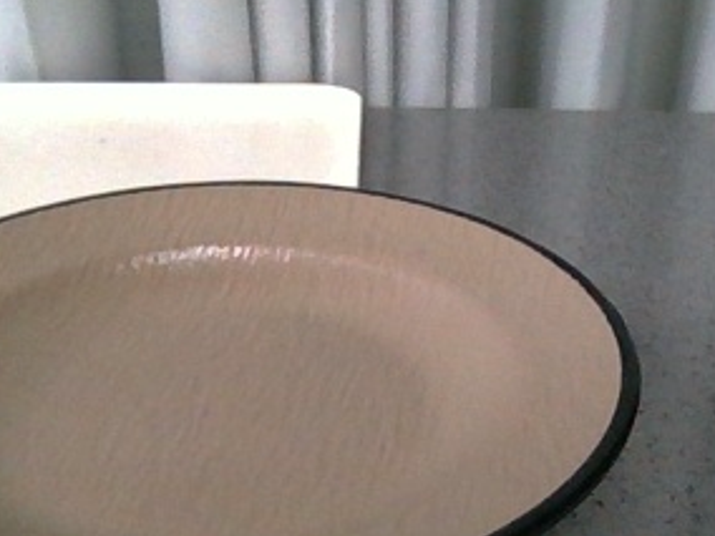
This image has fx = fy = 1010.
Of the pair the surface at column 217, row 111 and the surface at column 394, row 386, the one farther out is the surface at column 217, row 111.
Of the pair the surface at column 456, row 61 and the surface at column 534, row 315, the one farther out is the surface at column 456, row 61.
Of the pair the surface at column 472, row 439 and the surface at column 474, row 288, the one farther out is the surface at column 474, row 288.
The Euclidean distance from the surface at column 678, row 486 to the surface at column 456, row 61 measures 42.5 cm.
